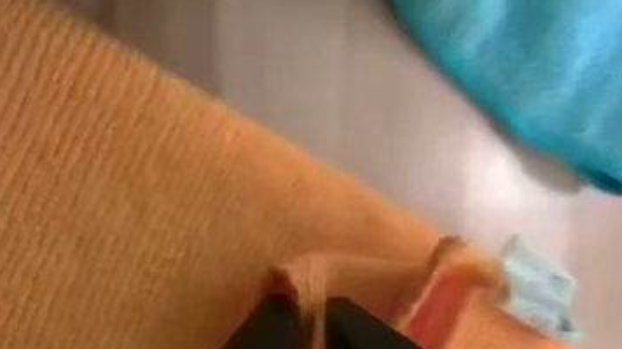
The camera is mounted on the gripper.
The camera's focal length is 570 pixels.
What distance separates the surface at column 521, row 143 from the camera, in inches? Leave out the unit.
6.9
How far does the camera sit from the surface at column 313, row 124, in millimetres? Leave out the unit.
138
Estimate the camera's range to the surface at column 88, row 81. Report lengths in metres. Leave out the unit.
0.098
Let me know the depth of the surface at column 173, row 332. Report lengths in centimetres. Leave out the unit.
10.8
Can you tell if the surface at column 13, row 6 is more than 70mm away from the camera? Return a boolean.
true
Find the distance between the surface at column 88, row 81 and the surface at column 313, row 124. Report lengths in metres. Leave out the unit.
0.056
